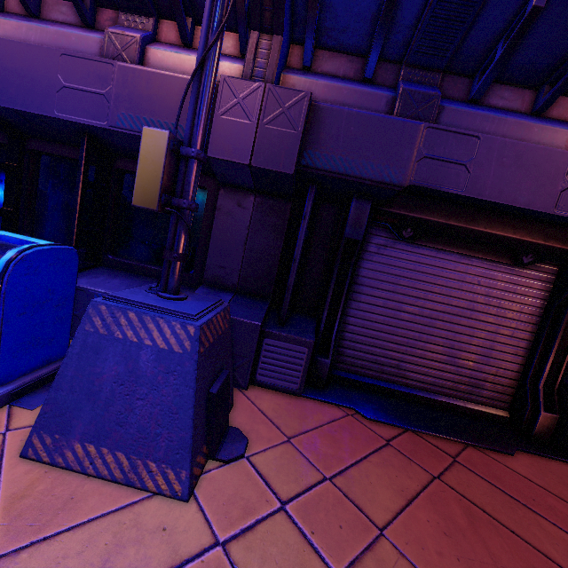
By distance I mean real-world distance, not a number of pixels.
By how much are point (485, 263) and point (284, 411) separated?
287 centimetres

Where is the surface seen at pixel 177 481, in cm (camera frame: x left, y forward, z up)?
(63, 168, -117)

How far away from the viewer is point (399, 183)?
278 cm

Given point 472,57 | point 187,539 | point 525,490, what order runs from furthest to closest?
point 472,57
point 525,490
point 187,539

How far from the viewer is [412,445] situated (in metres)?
2.70

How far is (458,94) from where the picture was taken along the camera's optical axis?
10.0 feet

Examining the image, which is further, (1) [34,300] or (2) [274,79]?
(2) [274,79]

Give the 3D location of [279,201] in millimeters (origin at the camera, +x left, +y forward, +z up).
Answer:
(57, 3293, 952)

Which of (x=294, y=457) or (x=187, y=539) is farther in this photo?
(x=294, y=457)

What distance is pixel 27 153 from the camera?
358cm

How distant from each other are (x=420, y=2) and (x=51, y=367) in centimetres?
455

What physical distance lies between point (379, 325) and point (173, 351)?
2.61 metres

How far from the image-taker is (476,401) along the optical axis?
3.58 metres

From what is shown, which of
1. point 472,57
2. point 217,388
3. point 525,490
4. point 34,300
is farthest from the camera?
point 472,57

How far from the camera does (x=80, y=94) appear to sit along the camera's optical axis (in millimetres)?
2904

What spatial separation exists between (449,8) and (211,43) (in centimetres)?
216

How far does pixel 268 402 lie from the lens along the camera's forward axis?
289cm

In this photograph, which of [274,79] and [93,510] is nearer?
[93,510]

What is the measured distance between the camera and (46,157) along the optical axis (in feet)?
12.3

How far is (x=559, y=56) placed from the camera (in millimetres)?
2664

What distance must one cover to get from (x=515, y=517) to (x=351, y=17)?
449 centimetres

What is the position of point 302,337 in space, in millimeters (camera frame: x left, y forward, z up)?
(-196, 3057, -578)

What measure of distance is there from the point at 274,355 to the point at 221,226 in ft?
5.31
